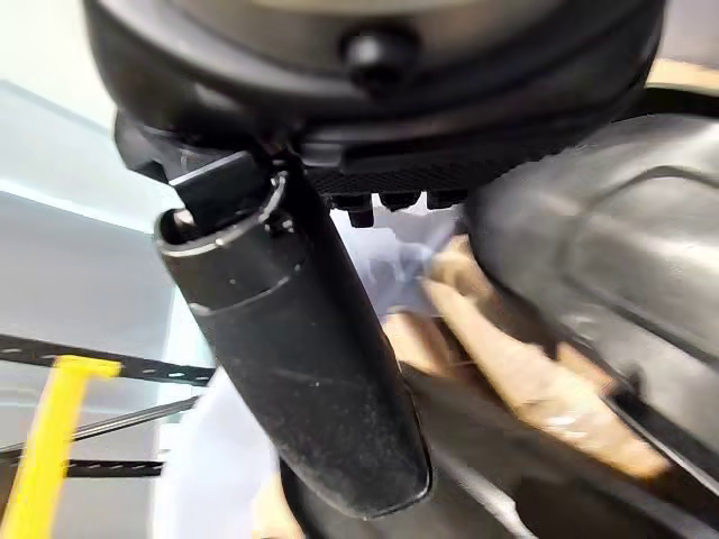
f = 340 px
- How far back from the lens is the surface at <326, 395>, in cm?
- 6.5 cm.
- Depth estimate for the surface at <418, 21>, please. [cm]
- 3.9 cm.
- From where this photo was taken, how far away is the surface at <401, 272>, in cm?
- 23.7 cm.
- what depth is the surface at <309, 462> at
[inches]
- 2.9 in.
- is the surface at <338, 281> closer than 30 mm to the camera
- No.
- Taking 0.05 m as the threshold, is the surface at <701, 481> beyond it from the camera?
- Yes.
